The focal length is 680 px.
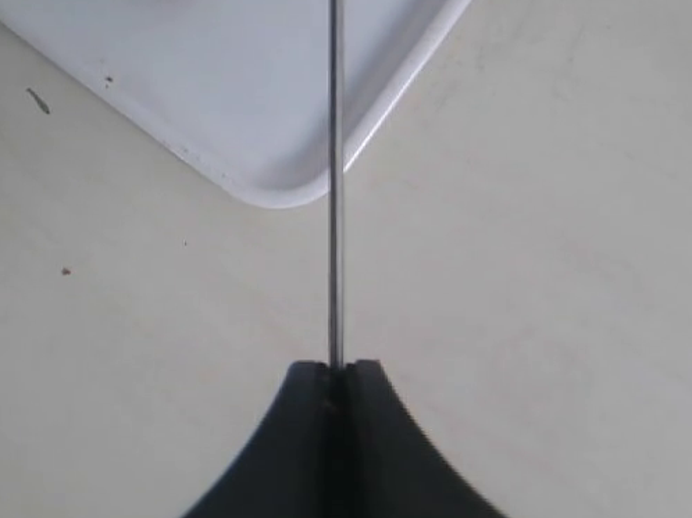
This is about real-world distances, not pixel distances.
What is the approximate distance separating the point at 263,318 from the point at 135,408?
0.06 meters

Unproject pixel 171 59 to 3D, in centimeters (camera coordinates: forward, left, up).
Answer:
(26.3, 6.8, 7.8)

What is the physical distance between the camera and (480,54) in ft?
0.81

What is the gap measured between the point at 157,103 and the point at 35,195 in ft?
0.21

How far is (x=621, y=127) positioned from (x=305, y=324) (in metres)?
0.13

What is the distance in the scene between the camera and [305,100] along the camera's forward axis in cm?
25.6

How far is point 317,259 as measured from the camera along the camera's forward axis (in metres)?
0.26

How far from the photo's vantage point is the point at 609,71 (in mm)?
239

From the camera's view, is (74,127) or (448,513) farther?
(74,127)

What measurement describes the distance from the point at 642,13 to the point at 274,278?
6.35 inches

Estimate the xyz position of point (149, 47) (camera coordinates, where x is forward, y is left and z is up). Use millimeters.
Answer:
(264, 77, 83)

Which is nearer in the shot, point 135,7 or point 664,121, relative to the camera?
point 664,121

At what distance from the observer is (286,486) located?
79 mm

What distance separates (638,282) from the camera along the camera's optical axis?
0.24 meters

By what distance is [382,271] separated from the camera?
254 mm

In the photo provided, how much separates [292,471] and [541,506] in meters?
0.19

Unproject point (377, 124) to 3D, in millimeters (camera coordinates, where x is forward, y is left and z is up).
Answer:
(245, -11, 49)

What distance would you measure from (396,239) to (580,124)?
0.08m

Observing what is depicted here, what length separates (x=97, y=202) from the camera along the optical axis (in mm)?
272

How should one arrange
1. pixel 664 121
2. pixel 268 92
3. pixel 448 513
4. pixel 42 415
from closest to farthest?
pixel 448 513 → pixel 664 121 → pixel 268 92 → pixel 42 415

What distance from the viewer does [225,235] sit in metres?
0.26

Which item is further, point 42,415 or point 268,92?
point 42,415

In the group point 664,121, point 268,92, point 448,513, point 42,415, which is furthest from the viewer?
point 42,415
